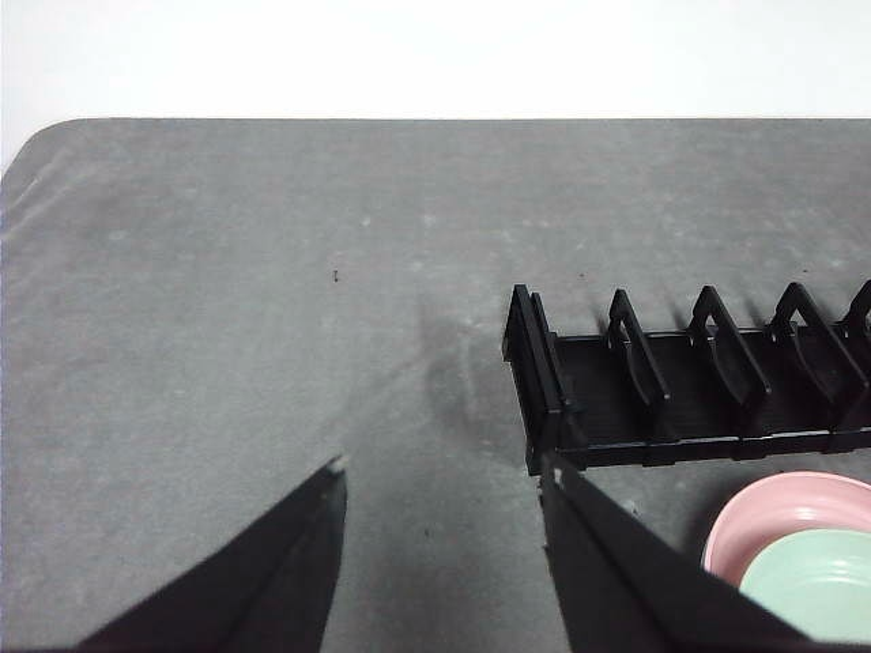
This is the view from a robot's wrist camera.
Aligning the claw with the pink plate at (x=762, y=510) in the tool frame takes 0.210 m to the right and 0.189 m down.
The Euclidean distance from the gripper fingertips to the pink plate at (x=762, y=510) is 0.371 m.
